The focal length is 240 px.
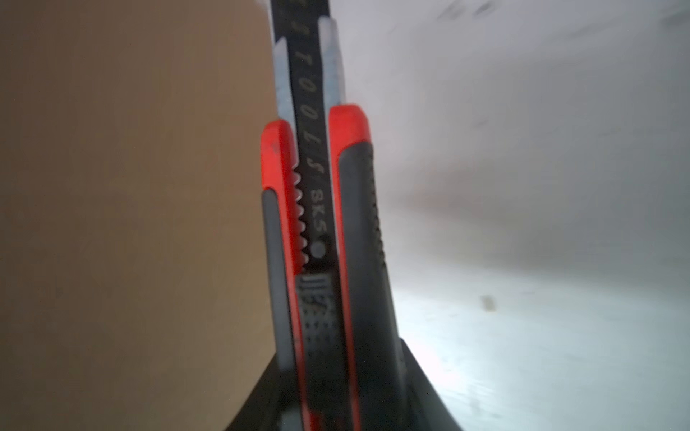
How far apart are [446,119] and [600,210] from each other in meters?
0.09

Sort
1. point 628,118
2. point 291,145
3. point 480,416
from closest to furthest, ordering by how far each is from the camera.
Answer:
point 291,145, point 628,118, point 480,416

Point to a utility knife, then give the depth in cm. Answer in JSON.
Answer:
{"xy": [317, 223], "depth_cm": 6.4}

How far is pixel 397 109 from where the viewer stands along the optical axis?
172 millimetres

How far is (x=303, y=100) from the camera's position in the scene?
6.5 centimetres

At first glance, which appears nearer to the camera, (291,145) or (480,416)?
(291,145)

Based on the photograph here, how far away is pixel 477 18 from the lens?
0.15 meters

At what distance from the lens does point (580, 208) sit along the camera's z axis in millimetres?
129

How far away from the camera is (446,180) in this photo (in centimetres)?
15.8

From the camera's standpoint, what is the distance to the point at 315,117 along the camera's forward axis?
6.4 centimetres

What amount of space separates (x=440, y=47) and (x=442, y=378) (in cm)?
20.4

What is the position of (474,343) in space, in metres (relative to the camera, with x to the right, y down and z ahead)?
(0.081, 0.077, 0.151)

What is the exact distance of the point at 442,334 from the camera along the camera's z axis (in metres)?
0.16

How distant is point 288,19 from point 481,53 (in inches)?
5.46

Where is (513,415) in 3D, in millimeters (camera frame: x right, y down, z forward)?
(99, 112, 142)

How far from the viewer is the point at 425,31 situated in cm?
16.5

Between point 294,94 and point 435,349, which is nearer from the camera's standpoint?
point 294,94

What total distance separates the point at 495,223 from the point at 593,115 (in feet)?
0.23
